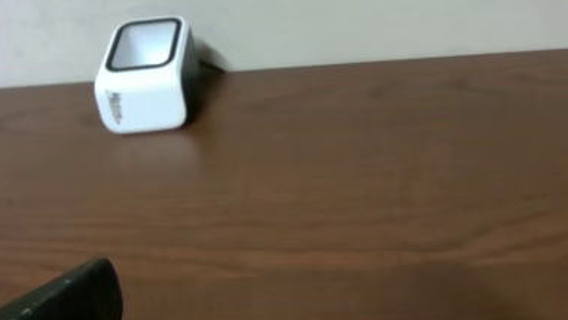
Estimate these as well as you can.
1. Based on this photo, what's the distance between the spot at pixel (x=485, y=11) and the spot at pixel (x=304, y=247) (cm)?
~39.1 centimetres
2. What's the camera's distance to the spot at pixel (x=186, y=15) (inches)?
Depth: 24.0 inches.
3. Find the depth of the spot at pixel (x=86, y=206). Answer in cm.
The depth is 44.1 centimetres.
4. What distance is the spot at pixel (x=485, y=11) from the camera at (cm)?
Roughly 55.3 centimetres.
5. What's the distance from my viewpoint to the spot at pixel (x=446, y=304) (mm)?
Around 290 millimetres.
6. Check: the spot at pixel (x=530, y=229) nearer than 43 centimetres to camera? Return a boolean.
true
